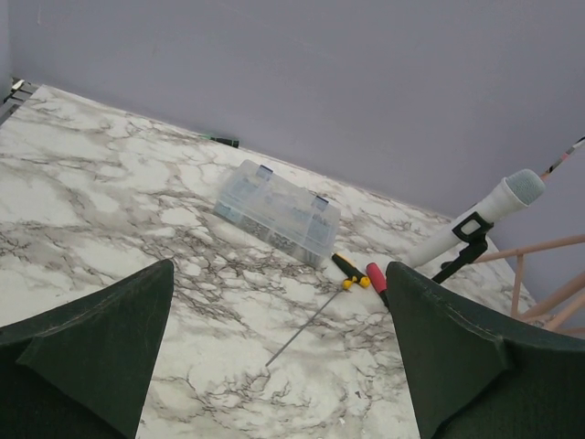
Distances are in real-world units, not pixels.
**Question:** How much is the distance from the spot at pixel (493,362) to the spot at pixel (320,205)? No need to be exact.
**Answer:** They're about 23 in apart.

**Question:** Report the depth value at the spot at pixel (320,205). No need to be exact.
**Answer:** About 26 in.

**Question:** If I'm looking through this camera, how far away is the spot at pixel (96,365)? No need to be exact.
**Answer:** Roughly 4 in.

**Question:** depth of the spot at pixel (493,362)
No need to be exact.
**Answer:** 3 in, roughly.

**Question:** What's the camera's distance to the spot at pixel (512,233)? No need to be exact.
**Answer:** About 39 in.

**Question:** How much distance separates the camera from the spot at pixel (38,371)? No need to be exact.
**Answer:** Looks like 3 in.

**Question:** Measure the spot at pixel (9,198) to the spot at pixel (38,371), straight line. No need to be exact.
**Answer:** About 18 in.

